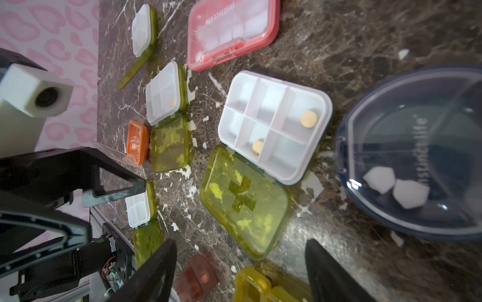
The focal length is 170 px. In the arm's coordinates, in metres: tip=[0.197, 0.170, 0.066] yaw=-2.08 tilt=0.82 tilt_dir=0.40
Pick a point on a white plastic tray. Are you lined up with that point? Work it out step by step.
White plastic tray: pixel (268, 103)
Going straight down, the gripper lands at: (286, 217)
Error right in the picture ≈ -0.010 m
Error up in the picture ≈ 0.088 m
Picture right, in the arm's axes = (cos(yaw), sin(yaw)) = (cos(-2.08), sin(-2.08)) = (-0.487, -0.873)
Picture up, in the arm's axes = (-sin(yaw), cos(yaw)) = (0.873, -0.487)
Move = error right × picture right + error up × picture up = -0.010 × (-0.487, -0.873) + 0.088 × (0.873, -0.487) = (0.082, -0.034) m
Target = tip + move = (0.197, 0.170) + (0.082, -0.034) = (0.279, 0.136) m
Length of the move = √(0.082² + (-0.034)²) = 0.089 m
Lined up (within 0.02 m)? 0.089 ≥ 0.02, so no
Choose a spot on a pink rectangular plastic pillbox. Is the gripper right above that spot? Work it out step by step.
Pink rectangular plastic pillbox: pixel (231, 27)
Going straight down, the gripper lands at: (286, 217)
Error right in the picture ≈ -0.058 m
Error up in the picture ≈ 0.169 m
Picture right, in the arm's axes = (cos(yaw), sin(yaw)) = (cos(-2.08), sin(-2.08)) = (-0.487, -0.873)
Picture up, in the arm's axes = (-sin(yaw), cos(yaw)) = (0.873, -0.487)
Move = error right × picture right + error up × picture up = -0.058 × (-0.487, -0.873) + 0.169 × (0.873, -0.487) = (0.176, -0.032) m
Target = tip + move = (0.197, 0.170) + (0.176, -0.032) = (0.373, 0.138) m
Length of the move = √(0.176² + (-0.032)²) = 0.179 m
Lined up (within 0.02 m)? 0.179 ≥ 0.02, so no
